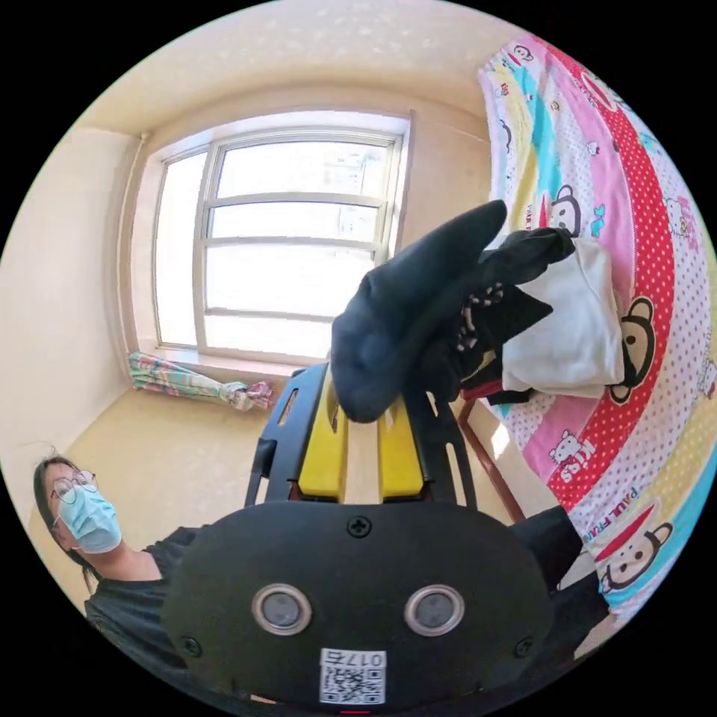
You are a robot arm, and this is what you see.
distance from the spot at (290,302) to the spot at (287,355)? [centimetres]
~35.4 cm

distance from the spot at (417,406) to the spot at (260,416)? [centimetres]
~141.7 cm

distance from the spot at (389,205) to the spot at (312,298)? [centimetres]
~72.0 cm

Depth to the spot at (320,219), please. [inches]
The spot at (320,219) sits about 41.2 in away.

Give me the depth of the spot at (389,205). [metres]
That's 0.952 m.

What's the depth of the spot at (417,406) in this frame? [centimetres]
8.6 cm from the camera.

